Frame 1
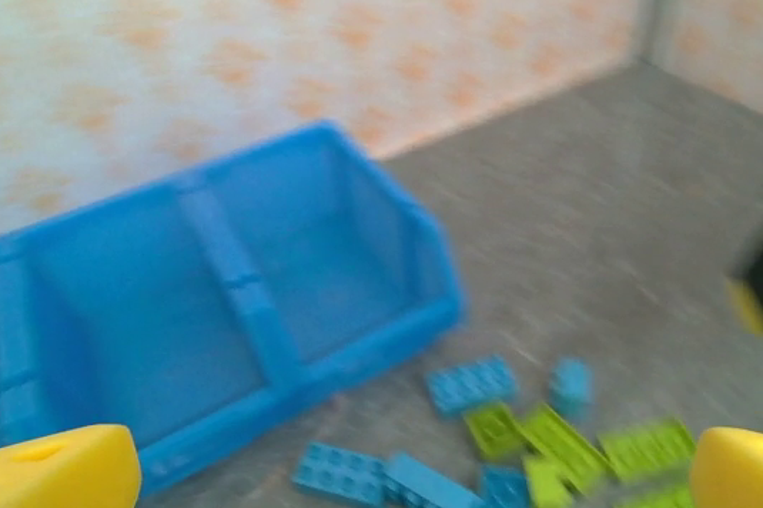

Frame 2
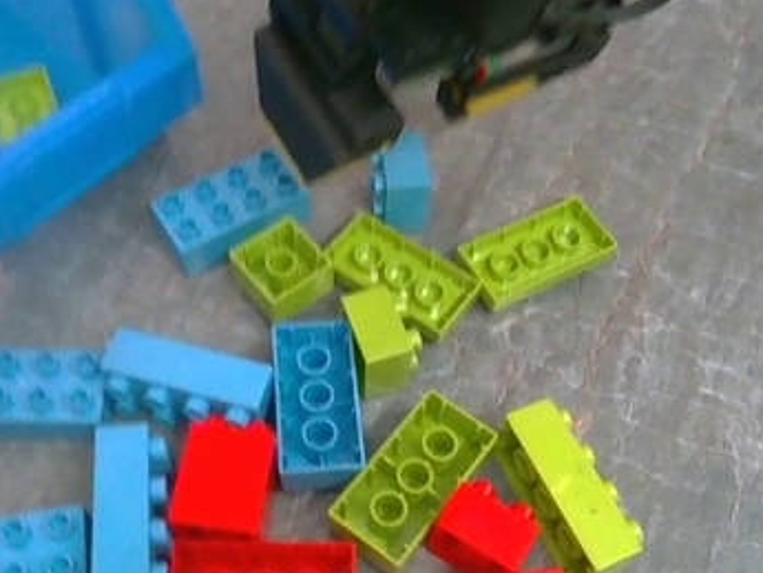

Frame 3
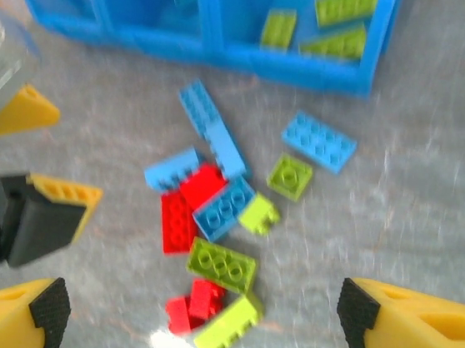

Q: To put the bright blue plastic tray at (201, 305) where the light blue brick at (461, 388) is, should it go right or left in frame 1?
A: right
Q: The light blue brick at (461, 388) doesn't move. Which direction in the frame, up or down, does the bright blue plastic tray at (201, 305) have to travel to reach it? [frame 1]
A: down
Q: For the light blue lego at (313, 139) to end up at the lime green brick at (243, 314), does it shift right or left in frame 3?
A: left
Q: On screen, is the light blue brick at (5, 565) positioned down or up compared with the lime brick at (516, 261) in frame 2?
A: down
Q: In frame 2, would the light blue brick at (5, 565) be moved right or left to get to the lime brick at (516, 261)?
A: right
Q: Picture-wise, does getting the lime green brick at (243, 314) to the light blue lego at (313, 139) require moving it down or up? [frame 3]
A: up
